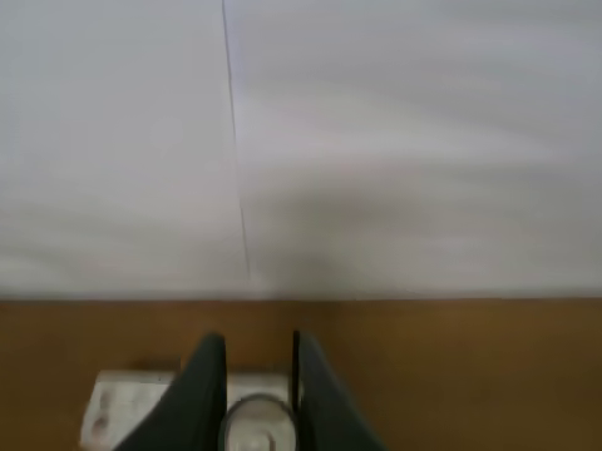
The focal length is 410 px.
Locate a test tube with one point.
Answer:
(260, 424)

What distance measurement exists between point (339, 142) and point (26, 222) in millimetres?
340

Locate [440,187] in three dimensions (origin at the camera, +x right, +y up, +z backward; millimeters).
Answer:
(132, 36, -405)

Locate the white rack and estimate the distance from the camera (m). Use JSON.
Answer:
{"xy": [131, 400], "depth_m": 0.342}

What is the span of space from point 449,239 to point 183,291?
326 mm

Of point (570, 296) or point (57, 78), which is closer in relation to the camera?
point (57, 78)

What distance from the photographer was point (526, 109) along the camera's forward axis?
347 millimetres

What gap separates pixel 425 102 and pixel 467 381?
11.91 inches

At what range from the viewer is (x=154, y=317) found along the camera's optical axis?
0.494 m

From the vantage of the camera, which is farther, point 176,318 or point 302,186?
point 176,318

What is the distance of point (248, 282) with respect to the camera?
1.677ft

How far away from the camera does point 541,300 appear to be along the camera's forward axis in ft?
1.737

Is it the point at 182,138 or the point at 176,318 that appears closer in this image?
the point at 182,138

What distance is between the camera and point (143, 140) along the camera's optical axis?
0.349 metres

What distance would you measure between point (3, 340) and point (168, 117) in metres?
0.371

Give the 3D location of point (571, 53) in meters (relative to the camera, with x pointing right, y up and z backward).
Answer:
(0.194, 0.125, -0.317)

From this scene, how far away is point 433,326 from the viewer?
50.1 centimetres

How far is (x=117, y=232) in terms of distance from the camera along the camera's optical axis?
43.3 cm

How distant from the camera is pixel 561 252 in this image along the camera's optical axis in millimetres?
483
